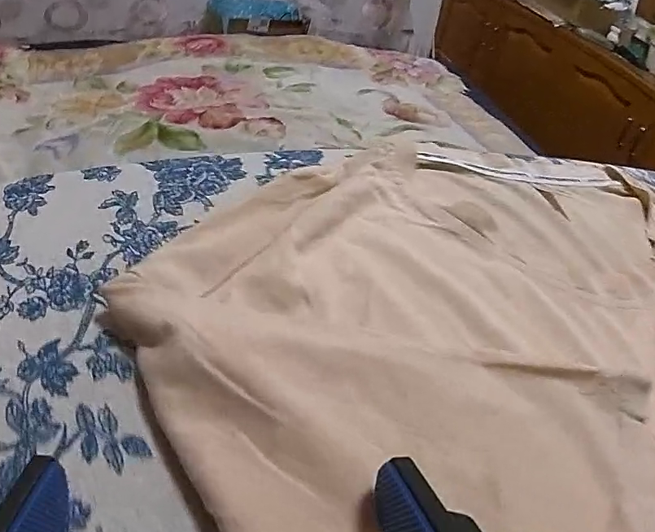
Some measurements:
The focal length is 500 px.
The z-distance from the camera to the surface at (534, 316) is 20.2 cm.
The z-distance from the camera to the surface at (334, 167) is 24.8 cm.
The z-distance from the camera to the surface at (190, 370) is 13.3 cm.
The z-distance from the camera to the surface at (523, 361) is 17.9 cm.
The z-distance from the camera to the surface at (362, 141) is 90.3 cm.
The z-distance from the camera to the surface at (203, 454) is 12.3 cm.
